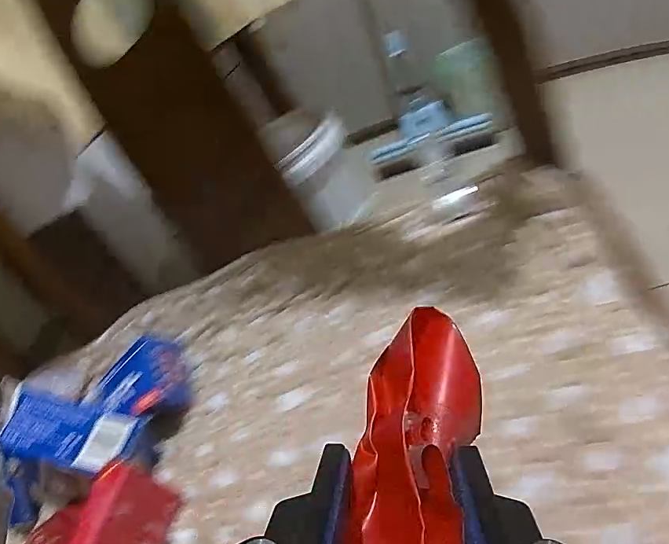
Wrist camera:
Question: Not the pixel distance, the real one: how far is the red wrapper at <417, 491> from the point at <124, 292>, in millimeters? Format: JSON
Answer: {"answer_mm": 368}

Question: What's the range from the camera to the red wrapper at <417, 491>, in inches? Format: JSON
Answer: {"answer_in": 4}

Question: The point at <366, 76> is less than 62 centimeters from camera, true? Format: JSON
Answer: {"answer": false}

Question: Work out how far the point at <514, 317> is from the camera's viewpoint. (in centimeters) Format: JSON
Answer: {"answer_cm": 22}

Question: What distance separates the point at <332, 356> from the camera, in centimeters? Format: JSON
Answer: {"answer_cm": 26}

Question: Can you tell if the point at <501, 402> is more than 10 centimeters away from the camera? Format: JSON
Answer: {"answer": true}

